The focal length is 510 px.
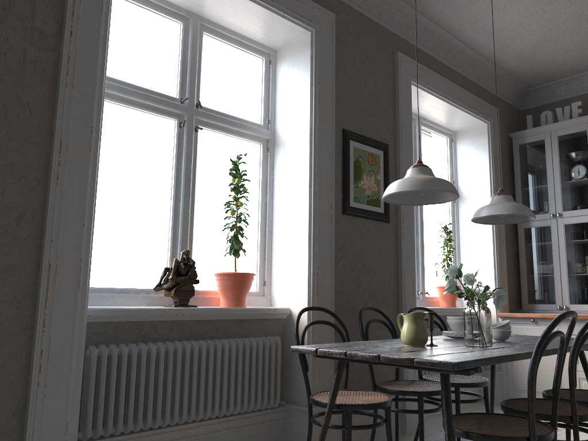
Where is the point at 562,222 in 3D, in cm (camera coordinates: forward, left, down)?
(499, -242, 2)

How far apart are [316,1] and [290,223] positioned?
5.15ft

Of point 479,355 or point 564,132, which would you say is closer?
point 479,355

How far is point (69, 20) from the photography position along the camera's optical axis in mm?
2304

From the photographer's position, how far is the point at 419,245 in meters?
4.79

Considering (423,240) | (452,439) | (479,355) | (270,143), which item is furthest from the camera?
(423,240)

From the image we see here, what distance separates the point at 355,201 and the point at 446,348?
1.46m

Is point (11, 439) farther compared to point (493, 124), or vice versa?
point (493, 124)

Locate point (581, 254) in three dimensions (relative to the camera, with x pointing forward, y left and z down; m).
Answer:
(4.85, -2.53, 0.32)

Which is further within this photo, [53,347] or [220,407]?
[220,407]

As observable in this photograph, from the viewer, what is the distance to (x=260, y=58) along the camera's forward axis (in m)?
3.71

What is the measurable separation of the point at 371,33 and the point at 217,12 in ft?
4.25

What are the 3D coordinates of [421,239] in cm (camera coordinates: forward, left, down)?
(481, -100, 18)

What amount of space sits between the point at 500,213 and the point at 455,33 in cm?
222

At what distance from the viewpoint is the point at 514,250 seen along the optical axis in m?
5.35

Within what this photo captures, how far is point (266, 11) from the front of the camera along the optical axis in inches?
127

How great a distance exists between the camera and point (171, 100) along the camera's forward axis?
312 centimetres

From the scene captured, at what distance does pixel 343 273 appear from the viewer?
11.3 feet

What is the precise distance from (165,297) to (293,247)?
0.87 m

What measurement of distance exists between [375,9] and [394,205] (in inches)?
61.1

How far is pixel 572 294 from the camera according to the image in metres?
4.86

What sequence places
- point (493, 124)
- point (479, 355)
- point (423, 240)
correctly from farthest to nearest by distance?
point (493, 124), point (423, 240), point (479, 355)

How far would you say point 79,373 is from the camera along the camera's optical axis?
2180mm
